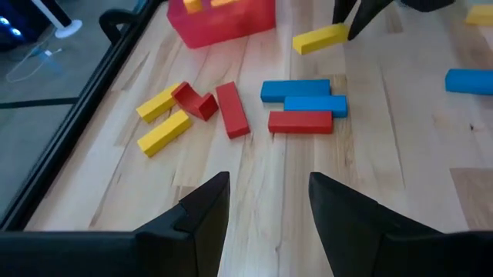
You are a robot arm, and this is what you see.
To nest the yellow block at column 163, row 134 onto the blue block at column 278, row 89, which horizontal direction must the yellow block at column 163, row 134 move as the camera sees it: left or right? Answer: right
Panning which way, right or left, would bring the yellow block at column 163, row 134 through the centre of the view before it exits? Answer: left
